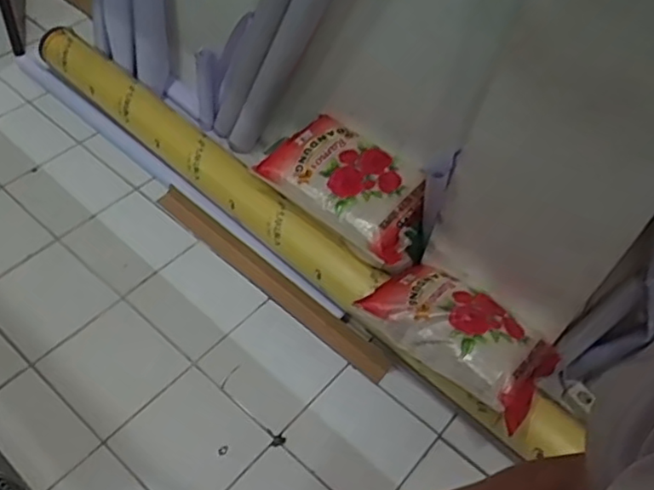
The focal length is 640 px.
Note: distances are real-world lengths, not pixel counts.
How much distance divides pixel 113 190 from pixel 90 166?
0.496 ft

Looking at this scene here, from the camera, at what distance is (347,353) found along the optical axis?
1.806m

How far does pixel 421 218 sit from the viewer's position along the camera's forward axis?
177.0 cm

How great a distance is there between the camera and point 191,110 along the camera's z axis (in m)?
2.336

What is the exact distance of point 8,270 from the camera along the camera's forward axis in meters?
1.918

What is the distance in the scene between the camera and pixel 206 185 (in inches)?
79.96

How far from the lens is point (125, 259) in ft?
6.369

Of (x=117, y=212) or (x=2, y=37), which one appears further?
(x=2, y=37)

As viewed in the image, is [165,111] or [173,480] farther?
[165,111]

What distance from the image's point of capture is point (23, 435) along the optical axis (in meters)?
1.561

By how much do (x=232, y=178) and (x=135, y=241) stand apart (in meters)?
0.366

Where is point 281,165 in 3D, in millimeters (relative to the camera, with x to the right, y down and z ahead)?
(-131, -228, 1832)

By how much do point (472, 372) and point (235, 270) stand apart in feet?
2.566

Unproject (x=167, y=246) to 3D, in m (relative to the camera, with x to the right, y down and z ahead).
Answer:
(-0.501, 0.004, 1.989)

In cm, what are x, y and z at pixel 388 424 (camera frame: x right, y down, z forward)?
(16.3, 47.8, 171.1)

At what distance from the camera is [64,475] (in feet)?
4.960

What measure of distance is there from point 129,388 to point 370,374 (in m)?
0.656

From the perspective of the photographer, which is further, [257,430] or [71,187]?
[71,187]

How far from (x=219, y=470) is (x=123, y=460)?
237mm

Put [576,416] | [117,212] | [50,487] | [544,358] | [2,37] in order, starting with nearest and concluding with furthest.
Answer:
[50,487] < [544,358] < [576,416] < [117,212] < [2,37]

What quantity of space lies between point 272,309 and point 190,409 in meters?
0.376

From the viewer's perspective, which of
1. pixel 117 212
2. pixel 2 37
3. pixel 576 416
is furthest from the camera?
pixel 2 37

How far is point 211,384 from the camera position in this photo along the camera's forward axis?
171.1 cm
